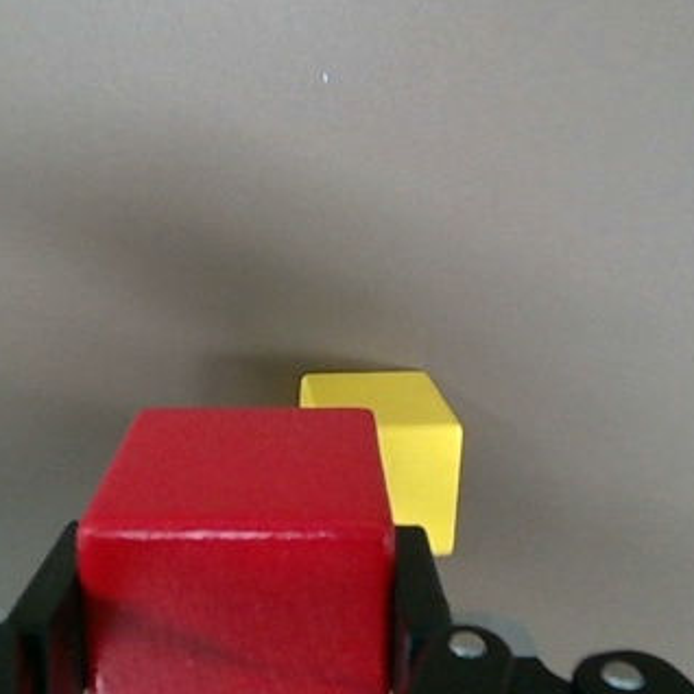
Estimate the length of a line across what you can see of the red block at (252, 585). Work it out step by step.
Physical size ≈ 5.0 cm
Edge pixels: (84, 585), (389, 585)
Apparent size = 389 − 84 = 305 px
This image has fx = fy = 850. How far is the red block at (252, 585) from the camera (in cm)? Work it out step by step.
Depth = focal length × physical size ÷ apparent size = 850 × 5.0 ÷ 305 = 13.9 cm
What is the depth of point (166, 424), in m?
0.180
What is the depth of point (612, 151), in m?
0.306
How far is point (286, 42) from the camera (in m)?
0.286
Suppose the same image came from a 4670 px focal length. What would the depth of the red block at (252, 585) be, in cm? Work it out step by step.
Depth = focal length × physical size ÷ apparent size = 4670 × 5.0 ÷ 305 = 76.6 cm
